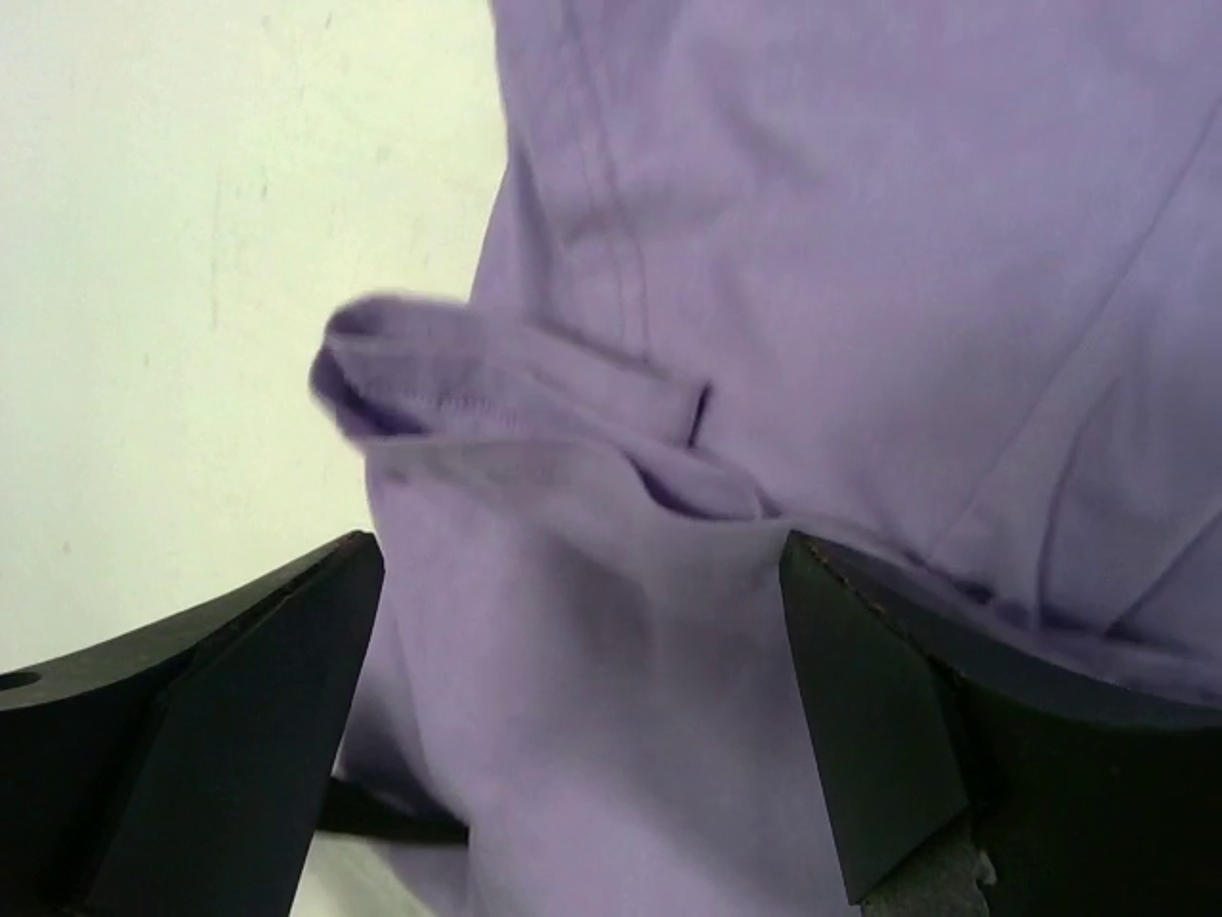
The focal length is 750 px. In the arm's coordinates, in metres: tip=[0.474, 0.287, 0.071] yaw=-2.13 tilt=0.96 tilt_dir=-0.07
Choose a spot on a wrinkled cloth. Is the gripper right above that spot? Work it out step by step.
Wrinkled cloth: at (854, 272)
Spot straight below the gripper: (657, 533)
Error right in the picture ≈ 0.039 m
Error up in the picture ≈ 0.059 m
Picture right, in the arm's axes = (cos(yaw), sin(yaw)) = (cos(-2.13), sin(-2.13)) = (-0.531, -0.848)
Picture up, in the arm's axes = (-sin(yaw), cos(yaw)) = (0.848, -0.531)
Move = error right * picture right + error up * picture up = 0.039 * (-0.531, -0.848) + 0.059 * (0.848, -0.531) = (0.029, -0.064) m
New position = tip + move = (0.474, 0.287) + (0.029, -0.064) = (0.503, 0.223) m
Length of the move = sqrt(0.029^2 + (-0.064)^2) = 0.070 m
Lined up (within 0.02 m)? 0.070 >= 0.02, so no
